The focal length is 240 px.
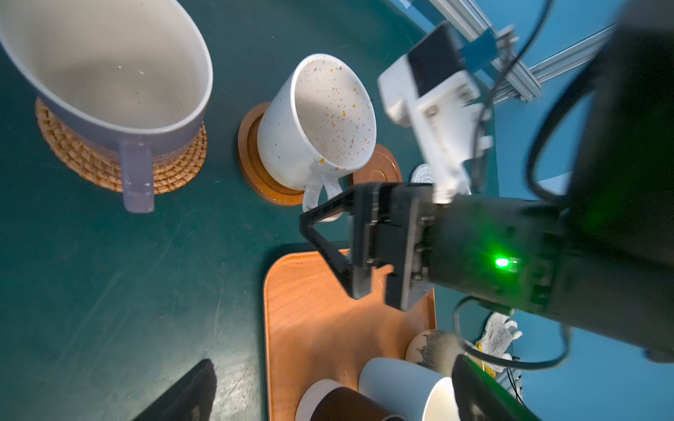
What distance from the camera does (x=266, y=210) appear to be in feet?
0.838

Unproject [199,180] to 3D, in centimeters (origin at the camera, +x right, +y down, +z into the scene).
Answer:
(-12.3, -4.3, 21.9)

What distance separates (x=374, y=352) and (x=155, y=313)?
0.270 meters

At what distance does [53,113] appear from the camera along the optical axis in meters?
0.117

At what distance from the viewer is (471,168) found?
131 millimetres

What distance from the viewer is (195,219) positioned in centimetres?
21.5

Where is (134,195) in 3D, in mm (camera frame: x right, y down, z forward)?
(-117, -19, 140)

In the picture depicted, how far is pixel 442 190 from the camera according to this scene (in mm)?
128

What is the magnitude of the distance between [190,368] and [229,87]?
0.250 meters

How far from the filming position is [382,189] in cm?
13.2

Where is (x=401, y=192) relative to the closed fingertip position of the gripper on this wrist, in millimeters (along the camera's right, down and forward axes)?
(35, -68, 25)

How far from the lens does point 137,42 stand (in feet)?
0.532

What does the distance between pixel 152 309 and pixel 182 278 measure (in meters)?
0.030

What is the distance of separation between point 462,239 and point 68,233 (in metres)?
0.259

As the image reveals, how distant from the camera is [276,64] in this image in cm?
27.1

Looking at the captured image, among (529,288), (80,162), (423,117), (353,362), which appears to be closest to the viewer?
(529,288)

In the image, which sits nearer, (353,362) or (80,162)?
(80,162)

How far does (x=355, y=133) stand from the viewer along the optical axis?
0.223 metres

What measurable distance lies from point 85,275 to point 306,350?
0.206 metres

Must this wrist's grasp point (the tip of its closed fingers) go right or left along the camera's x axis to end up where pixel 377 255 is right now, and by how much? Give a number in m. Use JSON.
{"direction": "right", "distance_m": 0.025}

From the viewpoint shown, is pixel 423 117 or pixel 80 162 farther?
pixel 80 162

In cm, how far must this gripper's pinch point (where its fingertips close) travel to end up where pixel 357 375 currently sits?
26.1

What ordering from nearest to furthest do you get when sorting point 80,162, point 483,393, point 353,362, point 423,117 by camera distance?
point 483,393
point 423,117
point 80,162
point 353,362

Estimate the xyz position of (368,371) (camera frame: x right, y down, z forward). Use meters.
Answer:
(0.048, 0.173, 0.310)

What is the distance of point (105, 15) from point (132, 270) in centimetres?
15.9

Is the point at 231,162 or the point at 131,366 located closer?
the point at 131,366

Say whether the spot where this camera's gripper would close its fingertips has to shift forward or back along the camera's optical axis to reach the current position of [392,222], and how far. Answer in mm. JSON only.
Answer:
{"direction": "forward", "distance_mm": 29}
